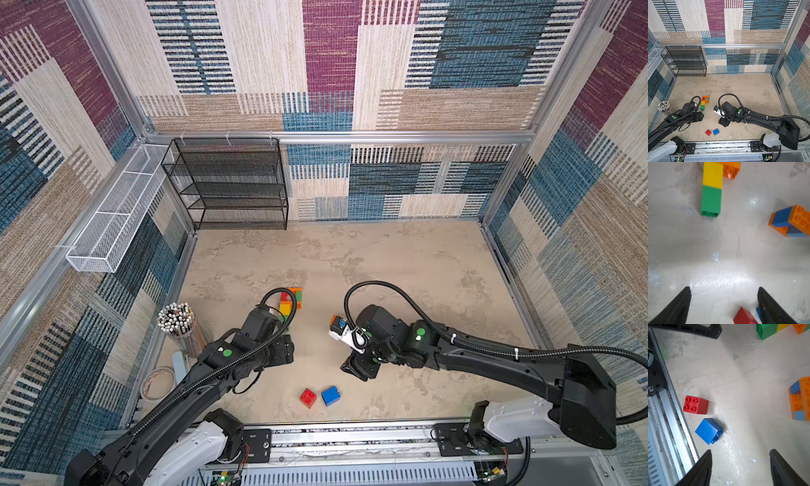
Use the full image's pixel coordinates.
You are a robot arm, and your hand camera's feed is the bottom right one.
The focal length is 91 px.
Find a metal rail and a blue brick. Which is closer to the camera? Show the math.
Metal rail: pixel (669, 408), depth ~ 23.3 cm
Blue brick: pixel (709, 430), depth ~ 18.0 cm
Compare the depths: 18.0 < 23.3
Answer: blue brick
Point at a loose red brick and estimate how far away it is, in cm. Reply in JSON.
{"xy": [696, 404], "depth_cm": 18.5}
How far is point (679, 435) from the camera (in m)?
0.22
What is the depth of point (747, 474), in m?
0.19
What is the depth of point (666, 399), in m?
0.24
